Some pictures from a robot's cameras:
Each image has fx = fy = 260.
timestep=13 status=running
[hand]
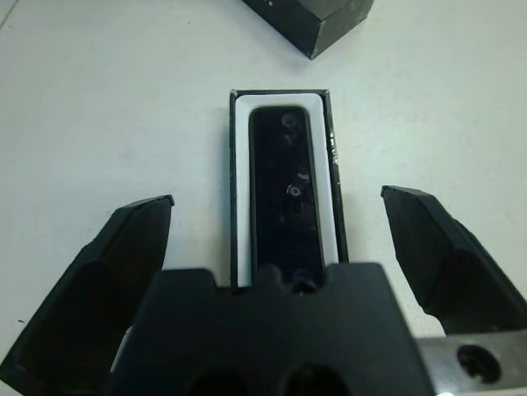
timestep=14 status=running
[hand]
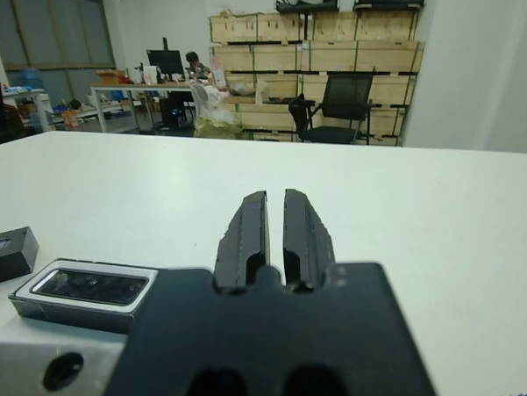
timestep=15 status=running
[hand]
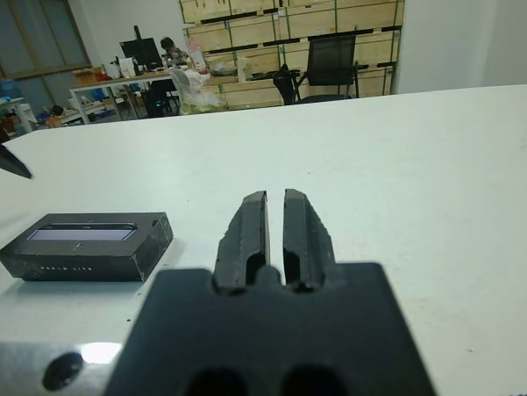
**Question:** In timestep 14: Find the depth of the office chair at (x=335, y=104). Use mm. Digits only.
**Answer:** 2341

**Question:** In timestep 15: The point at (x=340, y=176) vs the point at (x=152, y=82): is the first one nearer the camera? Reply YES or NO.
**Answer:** YES

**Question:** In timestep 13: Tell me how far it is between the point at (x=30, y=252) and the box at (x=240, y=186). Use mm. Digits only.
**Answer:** 106

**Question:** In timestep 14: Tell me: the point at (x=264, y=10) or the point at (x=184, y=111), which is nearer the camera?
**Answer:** point at (x=264, y=10)

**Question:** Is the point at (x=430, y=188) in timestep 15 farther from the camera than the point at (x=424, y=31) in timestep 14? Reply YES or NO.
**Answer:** NO

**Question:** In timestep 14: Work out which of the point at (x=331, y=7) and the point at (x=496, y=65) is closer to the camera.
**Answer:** point at (x=496, y=65)

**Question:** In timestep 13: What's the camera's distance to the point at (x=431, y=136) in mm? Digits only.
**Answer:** 148

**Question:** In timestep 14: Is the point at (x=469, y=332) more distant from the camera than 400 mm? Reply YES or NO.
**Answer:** NO

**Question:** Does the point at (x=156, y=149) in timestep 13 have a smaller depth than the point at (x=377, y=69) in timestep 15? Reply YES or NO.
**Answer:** YES

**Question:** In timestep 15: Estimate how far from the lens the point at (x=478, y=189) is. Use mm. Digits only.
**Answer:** 228

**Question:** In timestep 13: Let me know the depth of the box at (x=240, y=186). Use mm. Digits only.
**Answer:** 115

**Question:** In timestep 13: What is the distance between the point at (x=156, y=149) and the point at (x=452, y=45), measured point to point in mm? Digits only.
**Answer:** 197

